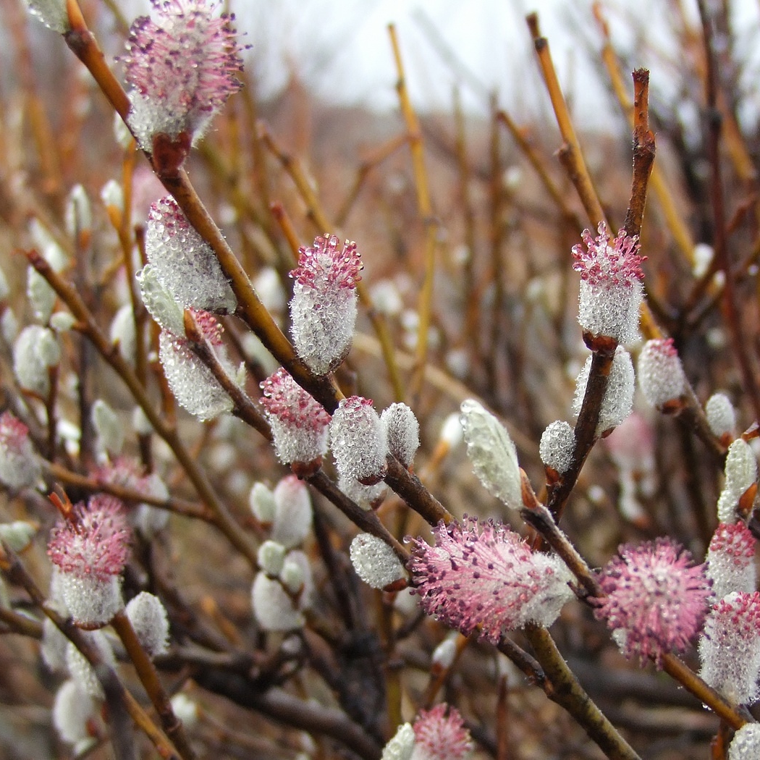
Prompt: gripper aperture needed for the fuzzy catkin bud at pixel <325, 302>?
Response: 1.0 centimeters

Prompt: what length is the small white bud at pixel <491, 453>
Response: 1.8 centimeters

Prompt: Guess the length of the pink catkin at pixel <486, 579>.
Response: 2.4 centimeters

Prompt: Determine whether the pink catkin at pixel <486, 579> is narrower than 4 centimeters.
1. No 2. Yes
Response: 2

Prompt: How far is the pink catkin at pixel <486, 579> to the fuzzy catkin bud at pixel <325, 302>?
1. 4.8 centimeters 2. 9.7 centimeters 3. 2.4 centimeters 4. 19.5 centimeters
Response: 1

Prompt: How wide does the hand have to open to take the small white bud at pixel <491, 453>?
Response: 0.7 centimeters

